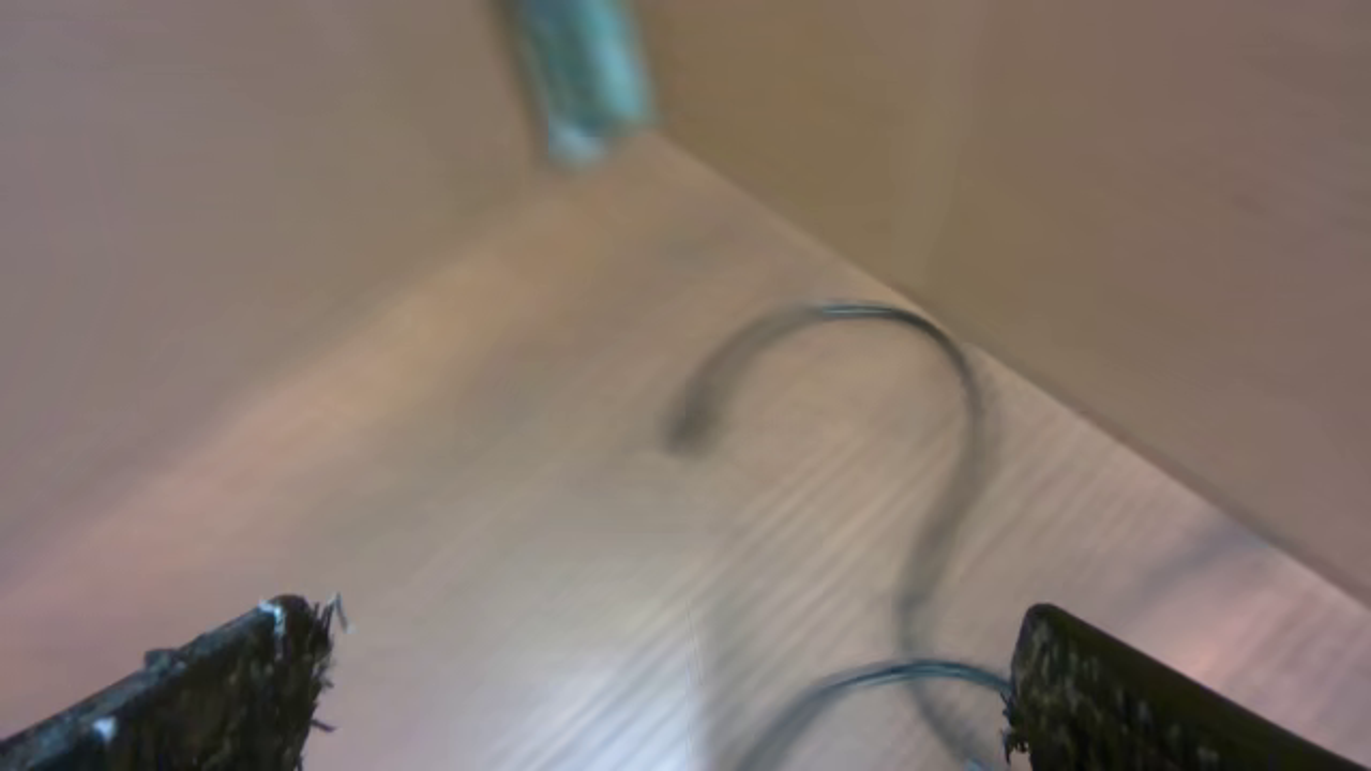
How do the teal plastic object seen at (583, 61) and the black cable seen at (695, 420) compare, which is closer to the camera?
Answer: The black cable is closer.
